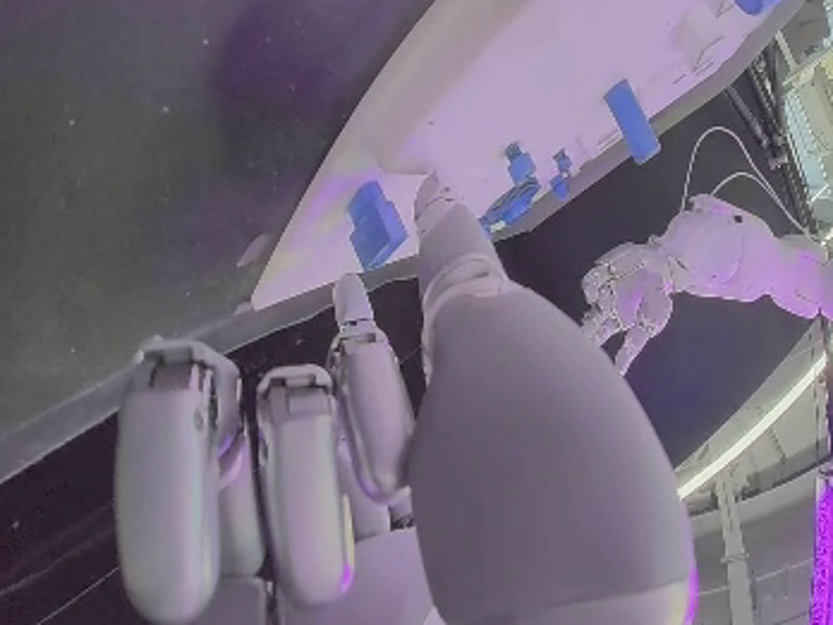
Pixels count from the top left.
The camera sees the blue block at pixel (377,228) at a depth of 126 mm.
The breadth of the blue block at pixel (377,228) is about 21 mm.
